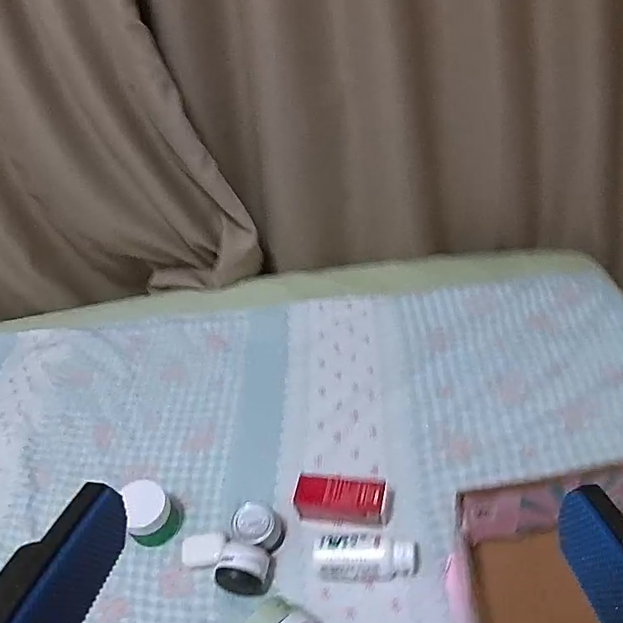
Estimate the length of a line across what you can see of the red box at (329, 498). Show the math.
Real size: about 11.8 cm
Edge pixels: (294, 495), (390, 504)
Apparent size = sqrt((390 - 294)^2 + (504 - 495)^2) = 96 px
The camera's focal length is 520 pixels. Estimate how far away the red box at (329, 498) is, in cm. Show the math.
Depth = focal length * real size / apparent size = 520 * 11.8 / 96 = 63.9 cm
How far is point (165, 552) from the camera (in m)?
0.603
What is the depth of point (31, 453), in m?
0.730
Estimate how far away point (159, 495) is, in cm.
63.0
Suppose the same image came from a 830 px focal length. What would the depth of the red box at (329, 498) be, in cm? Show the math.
Depth = focal length * real size / apparent size = 830 * 11.8 / 96 = 102.0 cm
